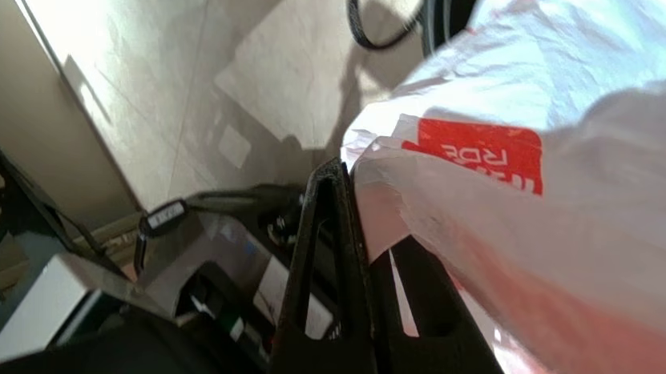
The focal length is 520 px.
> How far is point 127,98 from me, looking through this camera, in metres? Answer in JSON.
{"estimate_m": 1.075}
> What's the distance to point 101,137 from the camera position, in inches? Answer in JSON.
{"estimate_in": 48.1}
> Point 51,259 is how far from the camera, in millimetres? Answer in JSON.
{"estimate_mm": 479}
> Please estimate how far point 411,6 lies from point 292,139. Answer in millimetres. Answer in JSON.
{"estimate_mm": 277}
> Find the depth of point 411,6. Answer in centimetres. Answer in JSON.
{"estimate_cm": 62.1}
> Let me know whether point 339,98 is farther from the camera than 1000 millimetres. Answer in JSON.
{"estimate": false}
